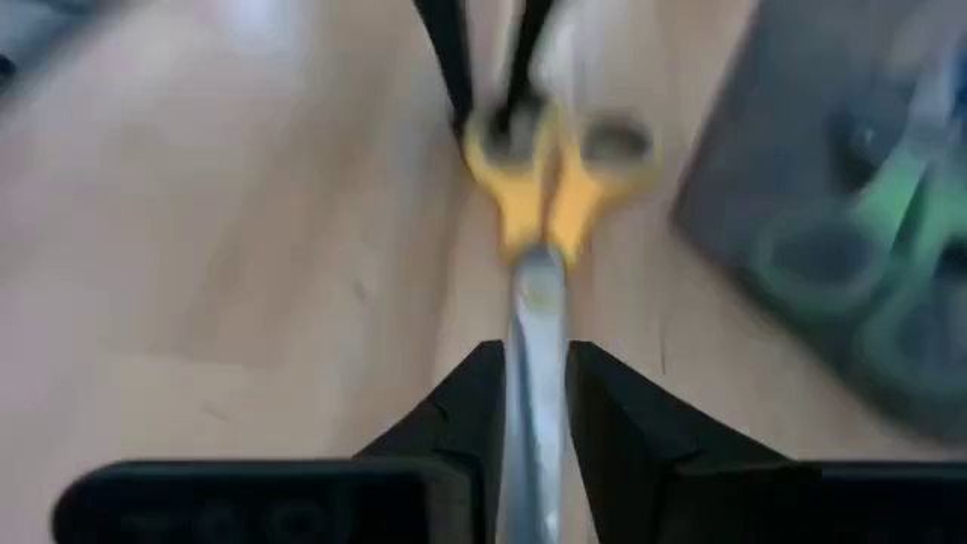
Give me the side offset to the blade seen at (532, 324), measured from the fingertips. 5 millimeters right
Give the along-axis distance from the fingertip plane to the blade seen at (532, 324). 46 millimeters
